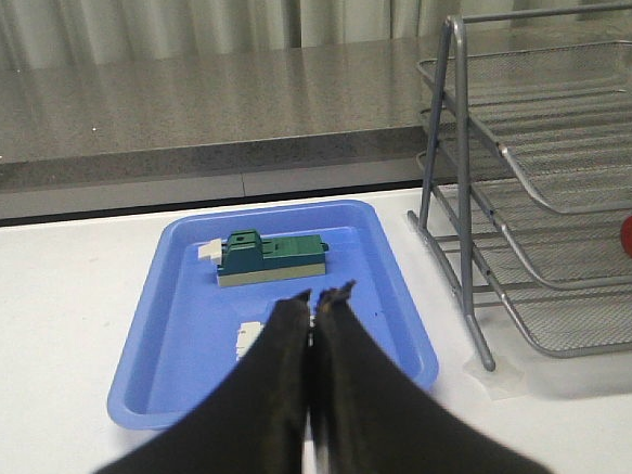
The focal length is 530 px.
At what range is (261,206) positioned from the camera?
73.1cm

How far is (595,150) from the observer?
452 mm

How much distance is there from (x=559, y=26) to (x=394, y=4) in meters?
0.365

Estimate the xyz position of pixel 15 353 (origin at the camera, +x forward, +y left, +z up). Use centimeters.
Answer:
(52.3, 29.1, -11.2)

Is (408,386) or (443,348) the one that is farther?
(443,348)

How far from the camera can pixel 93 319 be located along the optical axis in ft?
1.834

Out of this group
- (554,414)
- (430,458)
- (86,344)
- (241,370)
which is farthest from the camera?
(86,344)

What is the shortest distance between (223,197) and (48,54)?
0.765m

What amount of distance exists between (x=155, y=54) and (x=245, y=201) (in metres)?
0.649

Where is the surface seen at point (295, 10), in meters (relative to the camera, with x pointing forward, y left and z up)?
(1.207, 0.048, 0.523)

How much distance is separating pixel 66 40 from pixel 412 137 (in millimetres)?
939

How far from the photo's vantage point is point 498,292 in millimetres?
440

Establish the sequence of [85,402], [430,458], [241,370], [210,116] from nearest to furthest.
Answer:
1. [430,458]
2. [241,370]
3. [85,402]
4. [210,116]

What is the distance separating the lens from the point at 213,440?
6.8 cm

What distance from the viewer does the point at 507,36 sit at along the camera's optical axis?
113.0 cm

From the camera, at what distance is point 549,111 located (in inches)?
21.24

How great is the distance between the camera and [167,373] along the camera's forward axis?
480 mm

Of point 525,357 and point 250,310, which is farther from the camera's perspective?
point 250,310

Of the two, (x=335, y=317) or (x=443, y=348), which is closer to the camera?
(x=335, y=317)

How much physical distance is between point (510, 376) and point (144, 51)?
1.115 metres

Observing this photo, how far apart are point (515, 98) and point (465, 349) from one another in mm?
282

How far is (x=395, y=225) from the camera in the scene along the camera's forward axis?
679mm

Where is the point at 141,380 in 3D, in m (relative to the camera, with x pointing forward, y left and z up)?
(0.455, 0.147, -0.120)
